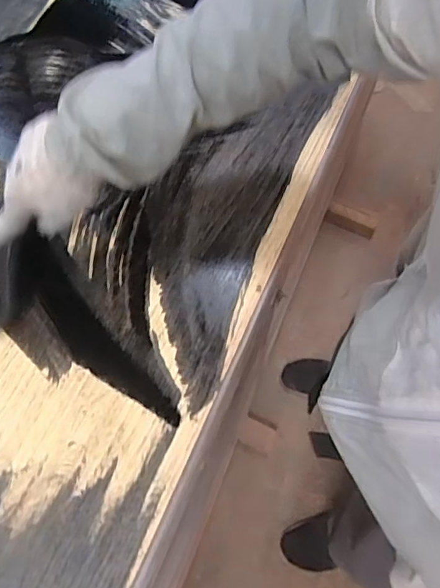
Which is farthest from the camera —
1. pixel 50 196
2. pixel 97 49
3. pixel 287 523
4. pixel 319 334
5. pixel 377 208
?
pixel 377 208

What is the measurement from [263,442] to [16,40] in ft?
3.647

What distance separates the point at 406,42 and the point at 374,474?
368 millimetres

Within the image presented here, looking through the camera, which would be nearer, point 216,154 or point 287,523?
point 216,154

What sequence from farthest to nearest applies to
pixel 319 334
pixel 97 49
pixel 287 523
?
pixel 319 334
pixel 287 523
pixel 97 49

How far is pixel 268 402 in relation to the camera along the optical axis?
140.8 centimetres

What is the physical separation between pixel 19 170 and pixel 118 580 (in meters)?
0.353

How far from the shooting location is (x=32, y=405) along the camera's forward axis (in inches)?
19.47

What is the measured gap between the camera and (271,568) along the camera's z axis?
129.8cm

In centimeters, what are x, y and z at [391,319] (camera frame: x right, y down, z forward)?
(15.7, 1.8, 48.1)

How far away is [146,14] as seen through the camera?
2.251 ft

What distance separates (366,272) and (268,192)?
104.4 cm

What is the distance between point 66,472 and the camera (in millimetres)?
476

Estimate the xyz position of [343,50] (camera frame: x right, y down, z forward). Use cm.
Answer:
(9.5, -18.7, 35.5)

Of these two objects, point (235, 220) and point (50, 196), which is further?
point (235, 220)

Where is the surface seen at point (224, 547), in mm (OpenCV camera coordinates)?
(4, 568, 1290)

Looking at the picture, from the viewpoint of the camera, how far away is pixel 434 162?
158.3cm

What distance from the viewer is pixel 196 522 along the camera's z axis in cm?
128.8

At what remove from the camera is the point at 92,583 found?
0.452 meters

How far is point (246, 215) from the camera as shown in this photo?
0.565m

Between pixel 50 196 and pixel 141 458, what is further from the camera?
pixel 141 458

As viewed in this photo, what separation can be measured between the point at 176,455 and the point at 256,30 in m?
0.377

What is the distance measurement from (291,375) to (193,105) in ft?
3.703
